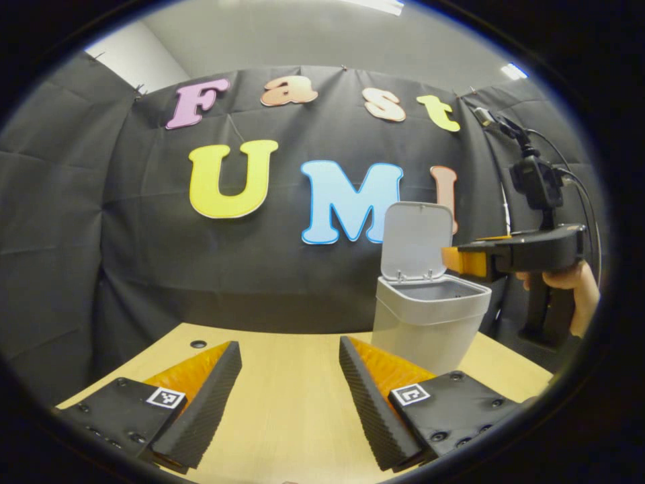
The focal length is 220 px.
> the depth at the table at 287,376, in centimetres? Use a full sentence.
From where the picture was taken, the table at 287,376 is about 46.9 cm away.
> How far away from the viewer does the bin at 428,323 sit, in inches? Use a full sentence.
The bin at 428,323 is at a depth of 12.9 in.
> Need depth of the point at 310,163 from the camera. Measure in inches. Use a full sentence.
The point at 310,163 lies at roughly 28.2 in from the camera.
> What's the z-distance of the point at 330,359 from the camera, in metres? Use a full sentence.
The depth of the point at 330,359 is 0.573 m.
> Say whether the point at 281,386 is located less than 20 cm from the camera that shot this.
No
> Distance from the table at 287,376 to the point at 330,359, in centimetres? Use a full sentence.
The straight-line distance between the point at 330,359 and the table at 287,376 is 15.6 cm.
